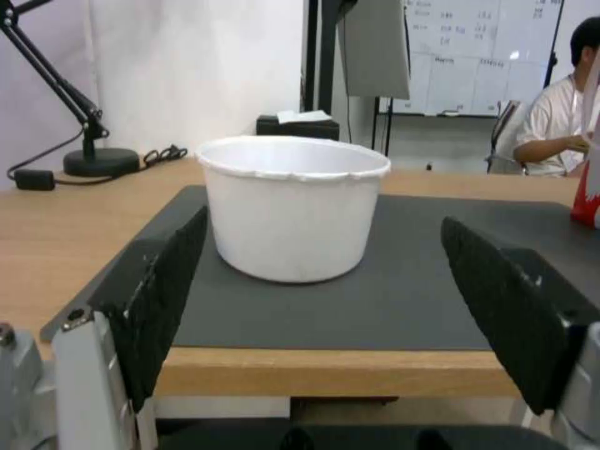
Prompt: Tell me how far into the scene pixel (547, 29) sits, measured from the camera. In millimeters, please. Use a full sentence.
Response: From the lens, pixel (547, 29) is about 2747 millimeters away.

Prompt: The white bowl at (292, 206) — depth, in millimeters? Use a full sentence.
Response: The white bowl at (292, 206) has a depth from the camera of 289 millimeters.

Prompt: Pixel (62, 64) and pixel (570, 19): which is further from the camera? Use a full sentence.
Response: Of pixel (62, 64) and pixel (570, 19), the one sitting further away is pixel (570, 19).

